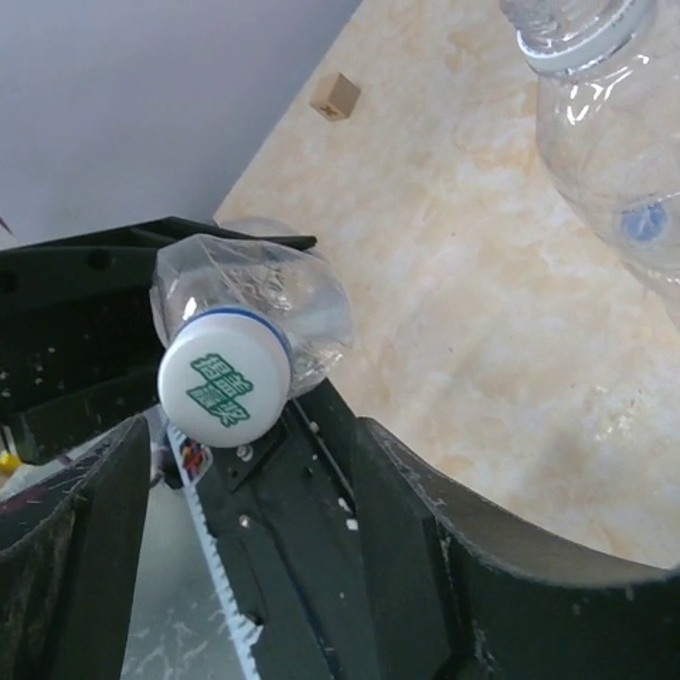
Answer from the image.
Which side of the white cap at <224, 369>, left or right from the camera's view, is farther from the bottle at <679, 140> for a hand to reach in?
A. left
B. right
=> A
If this photo were rotated a quarter turn clockwise, would the white cap at <224, 369> end up below or above the bottle at <679, 140>?
A. below
B. above
=> B
